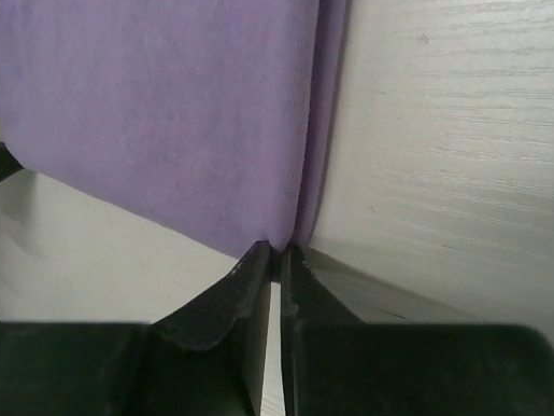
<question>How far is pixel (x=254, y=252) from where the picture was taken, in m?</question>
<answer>0.134 meters</answer>
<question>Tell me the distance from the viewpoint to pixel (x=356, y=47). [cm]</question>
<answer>12.5 centimeters</answer>
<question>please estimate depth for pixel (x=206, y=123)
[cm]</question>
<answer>16.4 centimeters</answer>
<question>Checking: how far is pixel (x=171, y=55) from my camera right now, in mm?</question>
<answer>170 millimeters</answer>
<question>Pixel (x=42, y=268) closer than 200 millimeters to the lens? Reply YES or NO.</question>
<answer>NO</answer>
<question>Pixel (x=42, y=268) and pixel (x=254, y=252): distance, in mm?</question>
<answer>260 millimeters</answer>
